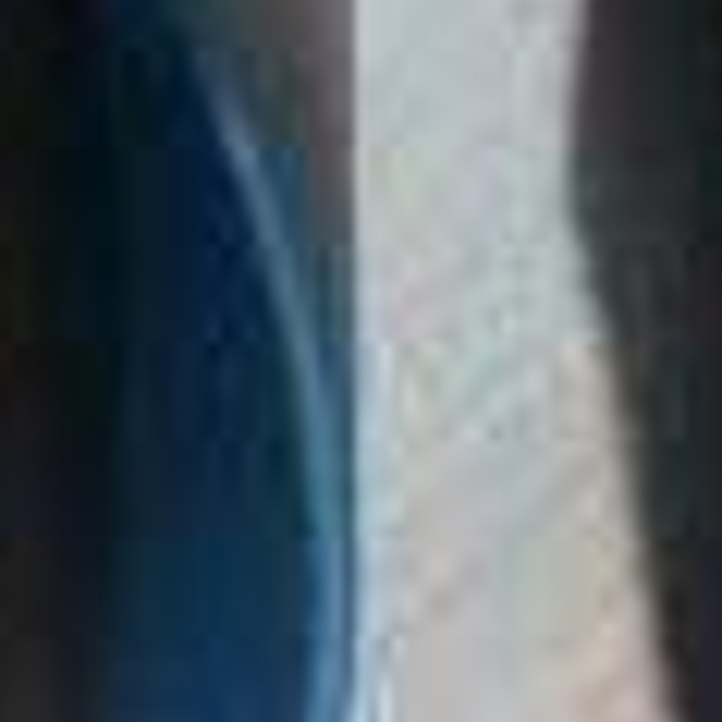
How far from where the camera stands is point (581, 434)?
0.196 metres

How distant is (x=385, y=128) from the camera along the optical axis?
17.6 cm

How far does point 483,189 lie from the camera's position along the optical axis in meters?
0.180

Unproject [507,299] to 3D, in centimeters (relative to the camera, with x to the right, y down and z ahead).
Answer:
(1.8, -0.6, 18.7)

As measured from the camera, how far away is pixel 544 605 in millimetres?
209

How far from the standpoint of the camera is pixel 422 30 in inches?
6.74

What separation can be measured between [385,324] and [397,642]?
4.1 centimetres

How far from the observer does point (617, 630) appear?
21.1cm

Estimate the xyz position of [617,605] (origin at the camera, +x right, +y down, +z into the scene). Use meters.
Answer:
(0.035, 0.025, 0.209)

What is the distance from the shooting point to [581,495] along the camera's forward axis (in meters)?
0.200

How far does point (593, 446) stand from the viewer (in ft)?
0.645

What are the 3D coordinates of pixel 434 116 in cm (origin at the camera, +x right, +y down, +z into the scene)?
(0.9, -2.1, 17.6)

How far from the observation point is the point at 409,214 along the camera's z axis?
0.596 feet
